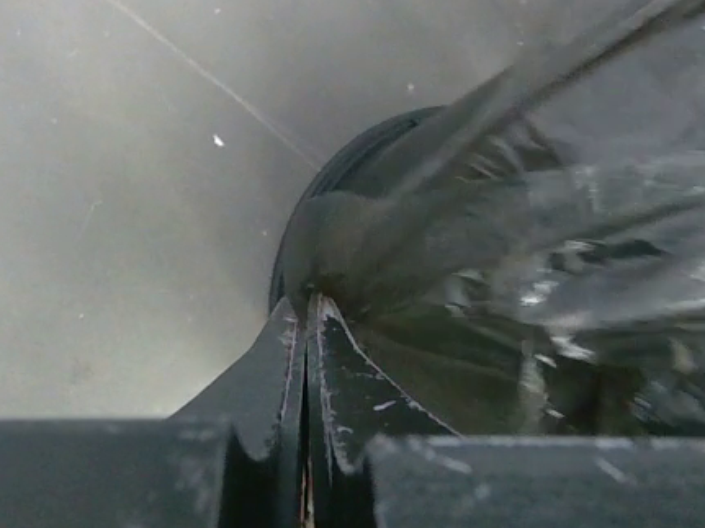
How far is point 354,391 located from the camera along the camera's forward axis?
9.1cm

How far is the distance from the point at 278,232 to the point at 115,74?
113 millimetres

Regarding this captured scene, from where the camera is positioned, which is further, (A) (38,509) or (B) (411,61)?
(B) (411,61)

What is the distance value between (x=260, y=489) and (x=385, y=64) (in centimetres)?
33.2

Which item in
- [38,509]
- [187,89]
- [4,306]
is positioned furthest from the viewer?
[187,89]

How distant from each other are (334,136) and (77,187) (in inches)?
5.24

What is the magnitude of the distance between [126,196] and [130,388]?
3.57 inches

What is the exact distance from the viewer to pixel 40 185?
11.26 inches

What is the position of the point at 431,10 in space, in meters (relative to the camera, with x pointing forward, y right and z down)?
(0.365, 0.045, -0.146)

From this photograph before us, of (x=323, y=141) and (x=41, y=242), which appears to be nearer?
(x=41, y=242)

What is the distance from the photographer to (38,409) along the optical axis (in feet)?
0.917

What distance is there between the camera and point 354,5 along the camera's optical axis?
1.143ft

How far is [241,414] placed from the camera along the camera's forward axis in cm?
8.1

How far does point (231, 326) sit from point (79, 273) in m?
0.076

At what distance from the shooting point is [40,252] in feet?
0.933

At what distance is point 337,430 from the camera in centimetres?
7.6

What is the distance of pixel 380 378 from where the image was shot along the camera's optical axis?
9.7cm

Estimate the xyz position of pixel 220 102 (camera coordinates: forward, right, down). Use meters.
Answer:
(0.318, -0.068, -0.083)

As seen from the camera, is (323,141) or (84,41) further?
(323,141)

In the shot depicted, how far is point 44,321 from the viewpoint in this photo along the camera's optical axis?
11.15 inches

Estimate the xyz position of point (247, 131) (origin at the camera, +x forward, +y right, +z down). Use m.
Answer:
(0.322, -0.054, -0.068)

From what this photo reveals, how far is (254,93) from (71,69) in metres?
0.091

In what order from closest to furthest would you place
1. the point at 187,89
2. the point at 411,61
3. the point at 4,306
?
the point at 4,306 → the point at 187,89 → the point at 411,61
